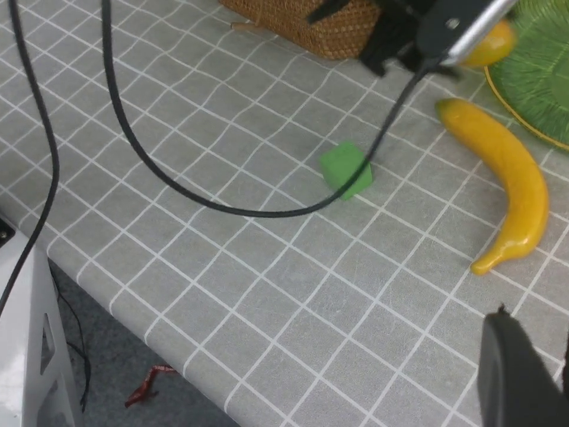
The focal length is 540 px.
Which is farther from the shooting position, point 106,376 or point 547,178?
point 106,376

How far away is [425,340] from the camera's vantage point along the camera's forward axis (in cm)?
42.1

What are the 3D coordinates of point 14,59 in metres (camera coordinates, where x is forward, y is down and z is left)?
(0.713, -0.193, 0.337)

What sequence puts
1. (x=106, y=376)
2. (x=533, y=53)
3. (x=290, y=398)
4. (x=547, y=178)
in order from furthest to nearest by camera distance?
1. (x=106, y=376)
2. (x=533, y=53)
3. (x=547, y=178)
4. (x=290, y=398)

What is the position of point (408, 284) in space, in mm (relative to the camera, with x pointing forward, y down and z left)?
(449, 61, -105)

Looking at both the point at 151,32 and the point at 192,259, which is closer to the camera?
the point at 192,259

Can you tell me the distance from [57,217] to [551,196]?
47.5 centimetres

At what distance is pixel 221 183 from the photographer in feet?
1.788

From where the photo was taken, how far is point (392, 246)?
0.471 metres

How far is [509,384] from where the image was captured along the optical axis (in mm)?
83

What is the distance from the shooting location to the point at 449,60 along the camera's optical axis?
36.0 cm

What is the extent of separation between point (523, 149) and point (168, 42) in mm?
439

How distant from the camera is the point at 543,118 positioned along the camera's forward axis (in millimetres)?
508

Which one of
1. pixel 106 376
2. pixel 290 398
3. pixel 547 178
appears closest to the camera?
pixel 290 398

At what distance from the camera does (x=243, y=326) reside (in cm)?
45.9

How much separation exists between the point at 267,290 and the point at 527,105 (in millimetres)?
314

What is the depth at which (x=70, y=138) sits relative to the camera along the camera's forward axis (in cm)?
61.8

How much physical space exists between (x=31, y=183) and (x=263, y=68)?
0.910 ft

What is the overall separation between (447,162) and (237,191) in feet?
0.677

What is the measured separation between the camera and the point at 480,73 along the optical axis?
558 millimetres

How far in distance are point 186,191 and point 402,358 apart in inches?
10.40

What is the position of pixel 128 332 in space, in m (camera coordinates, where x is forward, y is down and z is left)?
(1.347, 0.290, 0.376)

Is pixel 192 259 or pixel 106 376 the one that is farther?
pixel 106 376
